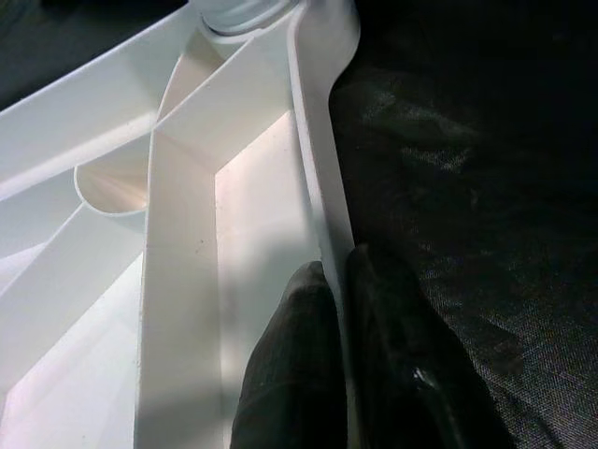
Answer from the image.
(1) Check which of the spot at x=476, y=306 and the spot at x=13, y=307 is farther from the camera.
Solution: spot at x=13, y=307
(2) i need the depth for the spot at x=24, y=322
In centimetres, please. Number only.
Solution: 16.9
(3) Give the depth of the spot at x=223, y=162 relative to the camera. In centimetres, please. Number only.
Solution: 16.3
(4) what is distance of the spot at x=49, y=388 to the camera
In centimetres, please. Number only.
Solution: 17.5
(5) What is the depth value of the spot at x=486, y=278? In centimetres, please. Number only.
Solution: 9.7
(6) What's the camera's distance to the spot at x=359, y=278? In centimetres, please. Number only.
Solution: 8.0
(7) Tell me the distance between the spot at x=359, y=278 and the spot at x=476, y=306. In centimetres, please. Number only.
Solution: 3.7
